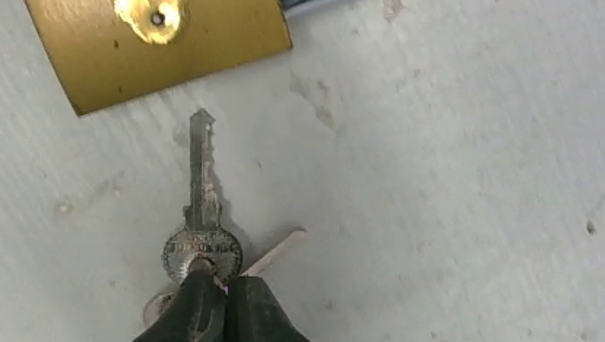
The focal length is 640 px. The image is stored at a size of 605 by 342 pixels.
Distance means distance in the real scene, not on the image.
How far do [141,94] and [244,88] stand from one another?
0.084 feet

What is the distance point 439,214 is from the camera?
6.26 inches

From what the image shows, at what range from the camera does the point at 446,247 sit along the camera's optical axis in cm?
16.1

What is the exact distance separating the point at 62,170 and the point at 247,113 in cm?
4.9

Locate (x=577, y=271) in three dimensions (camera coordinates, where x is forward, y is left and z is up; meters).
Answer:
(0.163, -0.068, -0.025)

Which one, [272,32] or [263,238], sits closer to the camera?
[272,32]

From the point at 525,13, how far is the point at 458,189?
4.2 centimetres

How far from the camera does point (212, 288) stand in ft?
0.45

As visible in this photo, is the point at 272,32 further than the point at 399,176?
No

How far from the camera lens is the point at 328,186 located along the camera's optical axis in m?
0.16

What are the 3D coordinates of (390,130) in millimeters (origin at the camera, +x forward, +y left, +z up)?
(153, -20, 9)

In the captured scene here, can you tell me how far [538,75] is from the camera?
151 millimetres

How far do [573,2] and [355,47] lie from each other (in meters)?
0.05

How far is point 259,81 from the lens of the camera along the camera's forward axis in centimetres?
15.0

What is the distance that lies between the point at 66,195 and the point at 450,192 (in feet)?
0.31

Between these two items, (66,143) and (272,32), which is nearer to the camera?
(272,32)

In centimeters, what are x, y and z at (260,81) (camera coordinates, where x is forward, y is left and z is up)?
(15.0, 1.0, 2.1)

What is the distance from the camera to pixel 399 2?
146 mm

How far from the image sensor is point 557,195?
0.519ft

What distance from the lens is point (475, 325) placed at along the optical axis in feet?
0.55

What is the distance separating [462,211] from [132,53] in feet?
0.28
